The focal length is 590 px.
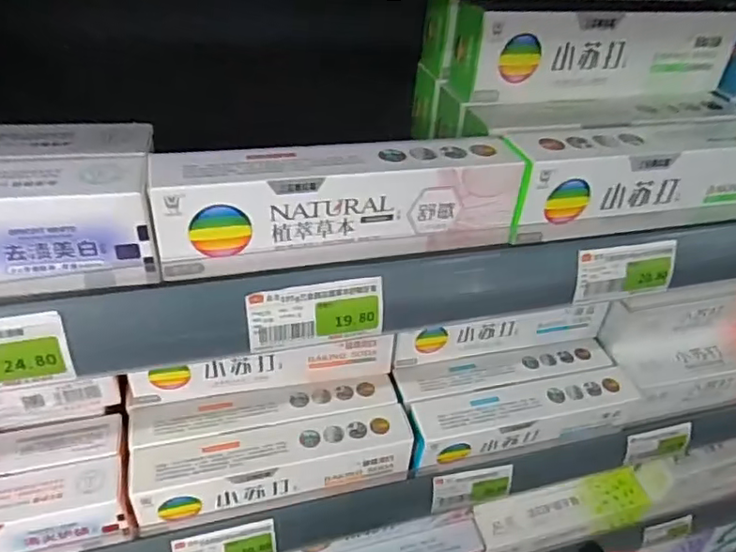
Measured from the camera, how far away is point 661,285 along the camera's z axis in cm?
42.1

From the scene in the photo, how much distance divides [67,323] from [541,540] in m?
0.622

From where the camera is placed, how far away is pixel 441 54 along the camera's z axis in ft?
1.421

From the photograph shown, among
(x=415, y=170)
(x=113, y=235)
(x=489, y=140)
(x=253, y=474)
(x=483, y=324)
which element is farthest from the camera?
(x=483, y=324)

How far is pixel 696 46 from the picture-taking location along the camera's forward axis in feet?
1.436

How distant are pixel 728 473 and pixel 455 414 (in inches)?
20.46

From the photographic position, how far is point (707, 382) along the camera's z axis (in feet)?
1.922

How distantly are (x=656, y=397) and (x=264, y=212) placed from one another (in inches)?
17.79

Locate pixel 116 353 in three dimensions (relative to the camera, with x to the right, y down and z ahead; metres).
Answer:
(-0.137, 0.043, 0.328)

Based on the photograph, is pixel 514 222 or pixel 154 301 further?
pixel 514 222

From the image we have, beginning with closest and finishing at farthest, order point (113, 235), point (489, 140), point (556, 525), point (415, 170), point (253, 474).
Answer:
point (113, 235) < point (415, 170) < point (489, 140) < point (253, 474) < point (556, 525)

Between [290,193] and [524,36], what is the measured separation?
0.198 metres

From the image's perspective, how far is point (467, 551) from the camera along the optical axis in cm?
67.4

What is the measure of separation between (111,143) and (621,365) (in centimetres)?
48.7

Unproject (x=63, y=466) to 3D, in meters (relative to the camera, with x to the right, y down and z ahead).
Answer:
(-0.230, 0.144, 0.452)

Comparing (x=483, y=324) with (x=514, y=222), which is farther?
(x=483, y=324)

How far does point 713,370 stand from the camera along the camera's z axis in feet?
1.924

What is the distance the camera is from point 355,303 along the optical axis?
0.355 m

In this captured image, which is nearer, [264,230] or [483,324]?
[264,230]

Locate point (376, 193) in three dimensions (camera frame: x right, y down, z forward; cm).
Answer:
(0.5, -4.6, 33.4)

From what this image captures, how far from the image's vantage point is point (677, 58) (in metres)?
0.437

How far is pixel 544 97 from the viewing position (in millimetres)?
422

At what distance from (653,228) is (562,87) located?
0.119 meters
